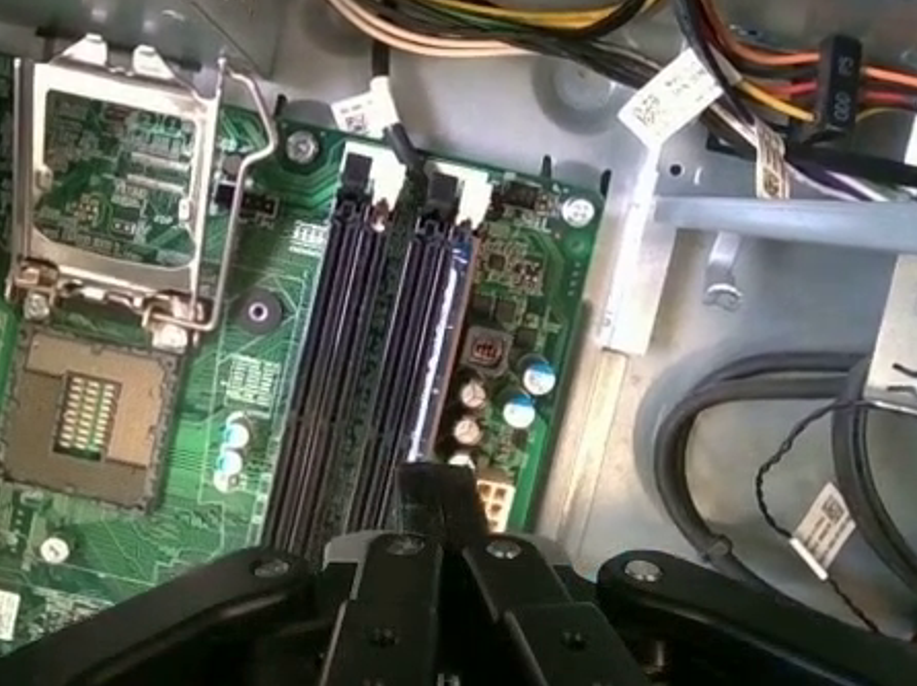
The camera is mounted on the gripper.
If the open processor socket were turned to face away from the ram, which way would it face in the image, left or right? Left.
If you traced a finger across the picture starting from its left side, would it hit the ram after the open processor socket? Yes.
